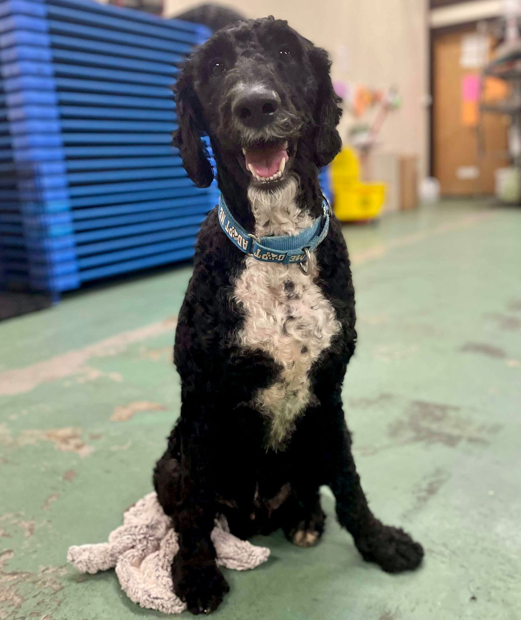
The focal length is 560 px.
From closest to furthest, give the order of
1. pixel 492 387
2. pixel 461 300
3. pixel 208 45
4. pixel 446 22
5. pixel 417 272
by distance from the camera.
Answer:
pixel 208 45 < pixel 492 387 < pixel 461 300 < pixel 417 272 < pixel 446 22

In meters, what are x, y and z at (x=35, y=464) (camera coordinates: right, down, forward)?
(-0.61, 0.42, 1.51)

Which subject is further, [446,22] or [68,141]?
[446,22]

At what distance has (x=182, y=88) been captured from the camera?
36.7 inches

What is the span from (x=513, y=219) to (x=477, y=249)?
1.83 meters

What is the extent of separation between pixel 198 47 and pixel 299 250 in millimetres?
366

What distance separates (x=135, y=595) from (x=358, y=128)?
6387 mm

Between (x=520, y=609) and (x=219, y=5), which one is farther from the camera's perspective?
(x=219, y=5)

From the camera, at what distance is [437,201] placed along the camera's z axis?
27.4ft

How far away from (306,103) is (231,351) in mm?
422

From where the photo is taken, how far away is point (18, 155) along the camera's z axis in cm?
309

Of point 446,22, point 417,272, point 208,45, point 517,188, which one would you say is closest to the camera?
point 208,45

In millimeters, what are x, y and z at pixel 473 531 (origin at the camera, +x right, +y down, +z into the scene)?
(457, 475, 1180)

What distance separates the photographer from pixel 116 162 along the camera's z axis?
11.6ft

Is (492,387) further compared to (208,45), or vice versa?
(492,387)

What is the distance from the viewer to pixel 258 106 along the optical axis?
31.9 inches

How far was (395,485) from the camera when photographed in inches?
53.8

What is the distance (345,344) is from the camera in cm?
98

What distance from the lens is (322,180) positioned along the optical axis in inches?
202

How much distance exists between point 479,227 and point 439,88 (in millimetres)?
4299

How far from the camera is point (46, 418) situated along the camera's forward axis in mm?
1782

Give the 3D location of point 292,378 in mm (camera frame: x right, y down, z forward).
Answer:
(55, 117, 946)

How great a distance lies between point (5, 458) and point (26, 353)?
37.3 inches
